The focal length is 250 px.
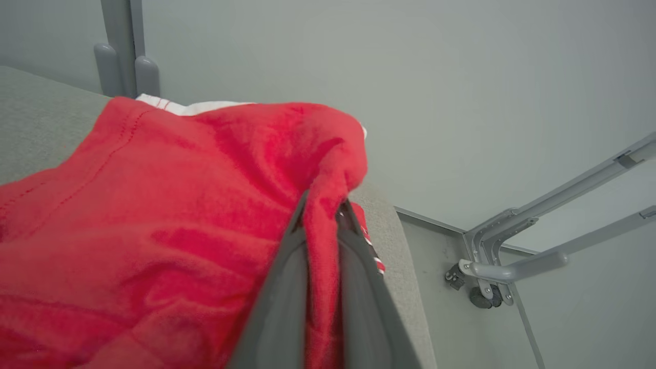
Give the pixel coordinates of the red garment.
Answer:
(153,205)

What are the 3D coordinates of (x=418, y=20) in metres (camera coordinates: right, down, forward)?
(0.153, -0.267, 0.413)

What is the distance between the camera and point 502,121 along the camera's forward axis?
22.56 inches

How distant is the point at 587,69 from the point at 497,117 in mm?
177

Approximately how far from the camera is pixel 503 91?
0.514m

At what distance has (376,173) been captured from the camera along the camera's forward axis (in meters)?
0.705

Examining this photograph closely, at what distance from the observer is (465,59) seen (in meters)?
0.463

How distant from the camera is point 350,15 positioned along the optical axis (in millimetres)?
405

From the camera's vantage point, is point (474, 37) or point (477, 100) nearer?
point (474, 37)

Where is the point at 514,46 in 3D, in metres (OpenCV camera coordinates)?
(0.340, -0.243, 0.443)

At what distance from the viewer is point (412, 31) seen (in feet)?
1.395

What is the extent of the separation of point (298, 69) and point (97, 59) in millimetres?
364

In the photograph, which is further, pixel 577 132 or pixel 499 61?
pixel 577 132

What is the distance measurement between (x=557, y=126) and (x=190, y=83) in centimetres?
82.5

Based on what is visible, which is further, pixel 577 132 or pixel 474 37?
pixel 577 132

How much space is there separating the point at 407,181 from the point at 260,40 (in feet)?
1.702

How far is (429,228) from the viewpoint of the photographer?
80.6 cm

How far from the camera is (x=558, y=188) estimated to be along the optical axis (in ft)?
2.344
